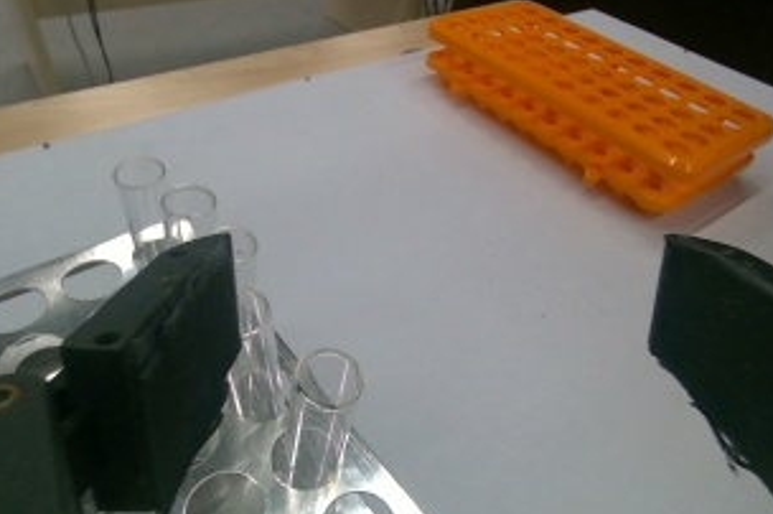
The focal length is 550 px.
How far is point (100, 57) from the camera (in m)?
1.421
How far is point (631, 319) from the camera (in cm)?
29.4
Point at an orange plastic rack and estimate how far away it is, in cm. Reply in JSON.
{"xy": [657, 136], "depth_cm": 34.3}
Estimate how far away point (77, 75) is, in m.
1.453
